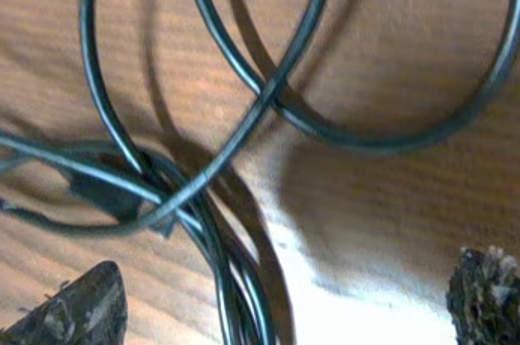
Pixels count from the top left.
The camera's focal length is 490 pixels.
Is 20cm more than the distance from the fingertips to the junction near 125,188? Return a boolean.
True
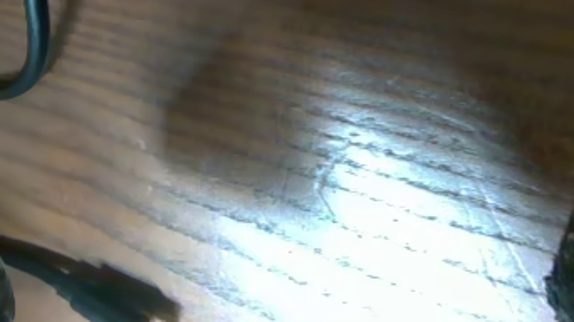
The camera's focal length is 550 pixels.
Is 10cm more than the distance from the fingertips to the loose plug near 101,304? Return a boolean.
True
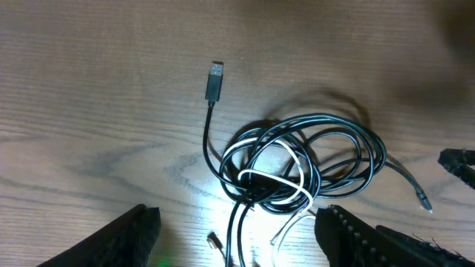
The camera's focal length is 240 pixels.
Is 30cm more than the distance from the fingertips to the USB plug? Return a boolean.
True
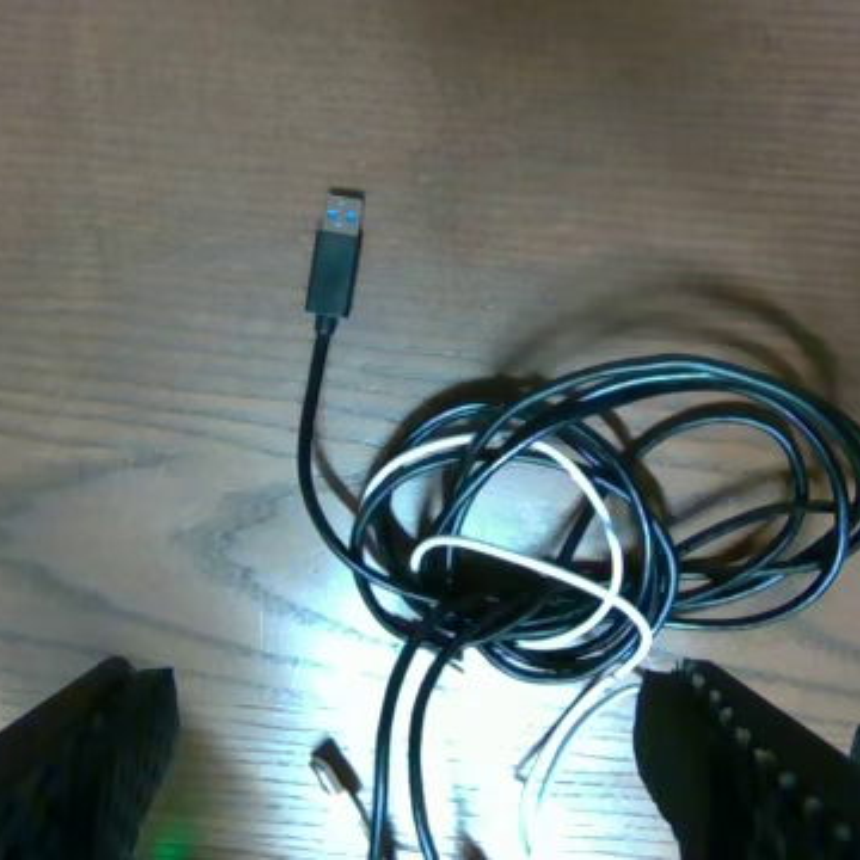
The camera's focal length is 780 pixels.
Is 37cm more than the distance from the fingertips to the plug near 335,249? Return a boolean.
True
